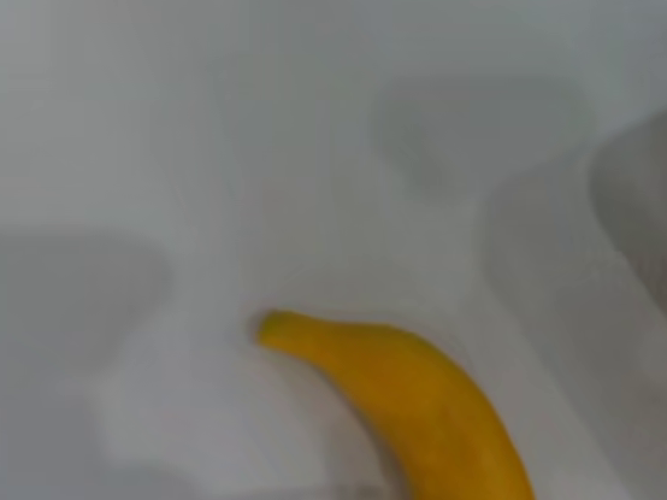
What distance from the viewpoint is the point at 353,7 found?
31.2 centimetres

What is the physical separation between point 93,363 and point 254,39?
0.465 ft

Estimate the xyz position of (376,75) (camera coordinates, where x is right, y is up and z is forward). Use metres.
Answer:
(0.018, 0.073, 0.307)

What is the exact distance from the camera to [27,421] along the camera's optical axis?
24.4 centimetres

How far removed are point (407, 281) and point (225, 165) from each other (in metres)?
0.08

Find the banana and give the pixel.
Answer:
(429, 416)

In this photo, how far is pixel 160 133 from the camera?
10.94 inches

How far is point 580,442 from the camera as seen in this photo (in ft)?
0.95

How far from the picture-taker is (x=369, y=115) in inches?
11.84

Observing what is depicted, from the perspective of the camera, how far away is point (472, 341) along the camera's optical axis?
289mm

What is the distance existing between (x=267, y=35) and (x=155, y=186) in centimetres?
7.9

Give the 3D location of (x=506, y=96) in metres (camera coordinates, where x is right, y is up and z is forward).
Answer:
(0.075, 0.067, 0.322)

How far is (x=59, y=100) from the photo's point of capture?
273 mm

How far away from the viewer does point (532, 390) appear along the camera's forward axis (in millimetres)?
291

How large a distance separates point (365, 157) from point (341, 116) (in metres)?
0.02
